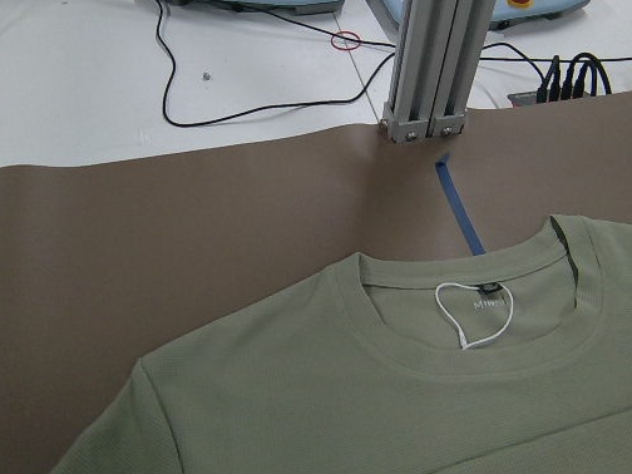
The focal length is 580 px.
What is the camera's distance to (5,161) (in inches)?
25.17

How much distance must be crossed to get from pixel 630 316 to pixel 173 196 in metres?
0.355

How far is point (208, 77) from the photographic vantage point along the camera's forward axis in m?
0.736

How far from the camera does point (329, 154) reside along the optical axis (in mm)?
502

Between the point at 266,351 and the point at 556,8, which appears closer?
the point at 266,351

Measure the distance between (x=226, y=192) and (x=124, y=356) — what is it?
0.155m

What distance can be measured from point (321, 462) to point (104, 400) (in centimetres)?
14.1

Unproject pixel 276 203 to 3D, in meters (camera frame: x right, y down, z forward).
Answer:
(-0.032, -0.027, 0.469)

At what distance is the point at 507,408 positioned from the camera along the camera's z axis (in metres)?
0.370

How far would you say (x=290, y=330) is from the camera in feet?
1.312

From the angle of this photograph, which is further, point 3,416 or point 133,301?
point 133,301

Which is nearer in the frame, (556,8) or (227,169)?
(227,169)

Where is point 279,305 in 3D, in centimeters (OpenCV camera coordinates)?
(-2.6, 4.8, 41.1)

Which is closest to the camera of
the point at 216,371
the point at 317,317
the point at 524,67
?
the point at 216,371

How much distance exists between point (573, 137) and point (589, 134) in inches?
0.62

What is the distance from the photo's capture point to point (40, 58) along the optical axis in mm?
753

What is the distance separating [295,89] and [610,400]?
19.82 inches

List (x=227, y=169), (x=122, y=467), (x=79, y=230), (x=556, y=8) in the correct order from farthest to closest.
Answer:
(x=556, y=8)
(x=227, y=169)
(x=79, y=230)
(x=122, y=467)

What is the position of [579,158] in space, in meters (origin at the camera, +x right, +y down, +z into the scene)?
(0.231, -0.069, 0.506)

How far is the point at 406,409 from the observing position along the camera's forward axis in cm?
36.9

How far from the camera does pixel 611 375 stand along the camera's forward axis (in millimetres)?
385

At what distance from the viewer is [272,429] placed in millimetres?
360

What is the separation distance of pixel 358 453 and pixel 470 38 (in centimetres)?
30.8
